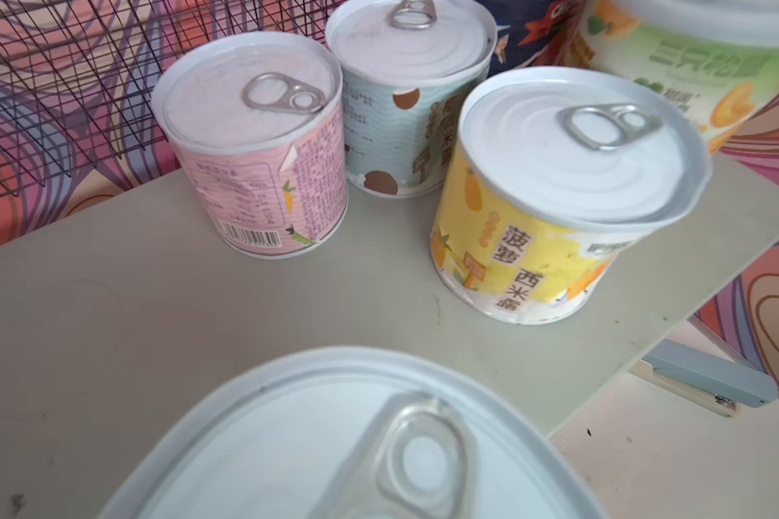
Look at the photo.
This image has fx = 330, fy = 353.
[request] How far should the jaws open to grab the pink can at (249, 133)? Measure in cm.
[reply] 7 centimetres
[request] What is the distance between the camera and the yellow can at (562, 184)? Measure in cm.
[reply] 10 centimetres
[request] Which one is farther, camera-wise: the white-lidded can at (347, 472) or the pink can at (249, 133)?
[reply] The pink can
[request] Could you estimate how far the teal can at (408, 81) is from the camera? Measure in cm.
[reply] 13 centimetres
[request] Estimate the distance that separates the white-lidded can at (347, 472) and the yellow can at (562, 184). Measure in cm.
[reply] 10 centimetres
